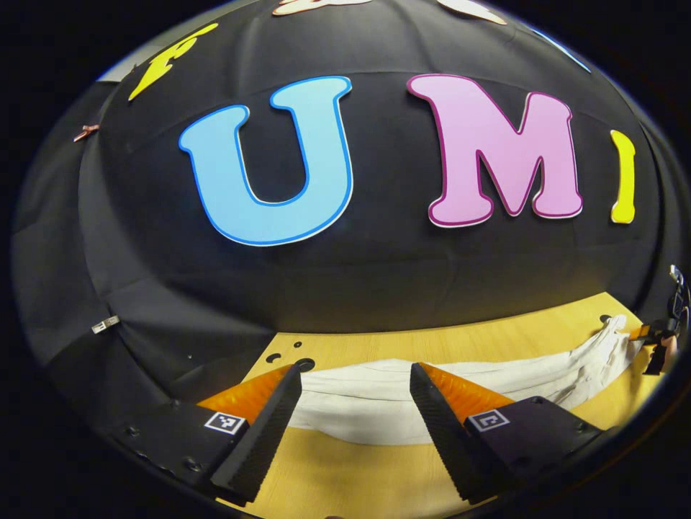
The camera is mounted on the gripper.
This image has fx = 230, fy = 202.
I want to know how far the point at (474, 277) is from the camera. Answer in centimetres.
That's 40.2 cm.
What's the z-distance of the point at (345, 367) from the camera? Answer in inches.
Somewhere near 18.3 in.
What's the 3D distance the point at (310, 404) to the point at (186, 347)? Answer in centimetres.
approx 45.0 cm
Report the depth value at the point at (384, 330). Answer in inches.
The point at (384, 330) sits about 21.4 in away.
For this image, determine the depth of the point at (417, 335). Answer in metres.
Close to 0.533 m.
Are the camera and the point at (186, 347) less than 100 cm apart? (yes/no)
Yes.
